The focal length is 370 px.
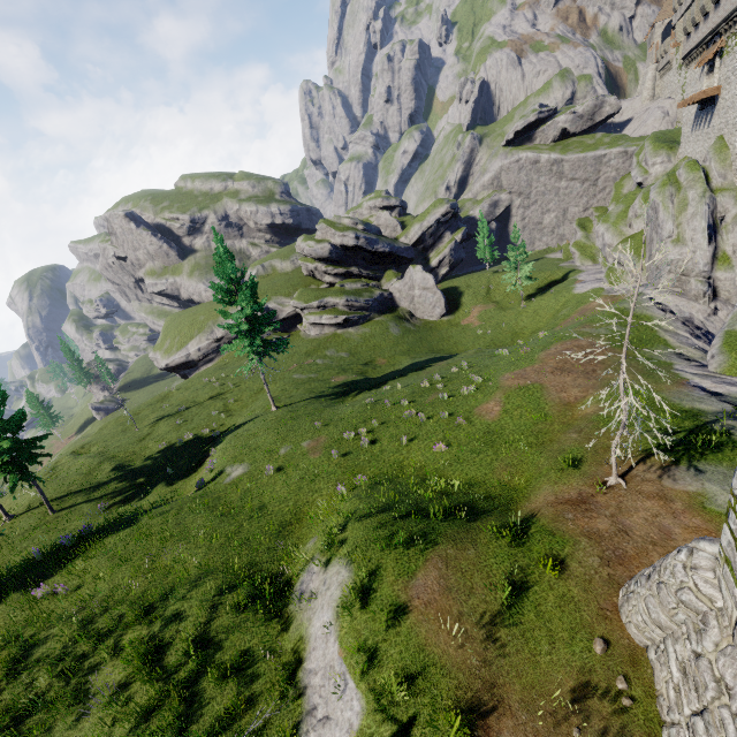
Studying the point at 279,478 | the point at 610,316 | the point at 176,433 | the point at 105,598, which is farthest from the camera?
the point at 176,433

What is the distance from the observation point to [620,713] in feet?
25.9

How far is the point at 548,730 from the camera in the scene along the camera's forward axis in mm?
7855

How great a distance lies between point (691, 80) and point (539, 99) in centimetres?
4377

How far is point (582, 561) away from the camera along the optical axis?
10.8 meters

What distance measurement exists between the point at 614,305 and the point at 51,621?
39.5m

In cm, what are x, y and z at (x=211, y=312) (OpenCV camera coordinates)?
(-2591, -921, 6075)

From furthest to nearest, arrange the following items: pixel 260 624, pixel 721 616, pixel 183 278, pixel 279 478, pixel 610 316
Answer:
pixel 183 278 > pixel 610 316 > pixel 279 478 > pixel 260 624 > pixel 721 616

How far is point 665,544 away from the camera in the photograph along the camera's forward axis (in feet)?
35.0

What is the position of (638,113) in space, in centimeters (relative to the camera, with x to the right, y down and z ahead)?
(4914, -4642, 6706)

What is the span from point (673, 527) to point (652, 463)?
3.09 meters

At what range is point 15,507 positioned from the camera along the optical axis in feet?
101

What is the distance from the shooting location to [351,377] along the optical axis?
40094mm

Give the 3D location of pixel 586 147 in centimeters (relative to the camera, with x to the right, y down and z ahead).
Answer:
(3633, -3671, 6134)

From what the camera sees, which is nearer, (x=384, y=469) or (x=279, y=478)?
(x=384, y=469)

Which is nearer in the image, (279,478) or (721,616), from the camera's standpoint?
(721,616)

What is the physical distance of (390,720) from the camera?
8.57m

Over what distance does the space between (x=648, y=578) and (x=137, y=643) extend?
16042 mm

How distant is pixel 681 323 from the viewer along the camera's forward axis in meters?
26.4

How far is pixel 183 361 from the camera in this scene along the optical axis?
5862 centimetres

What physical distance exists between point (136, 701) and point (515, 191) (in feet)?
263

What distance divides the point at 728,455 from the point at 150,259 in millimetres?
86591
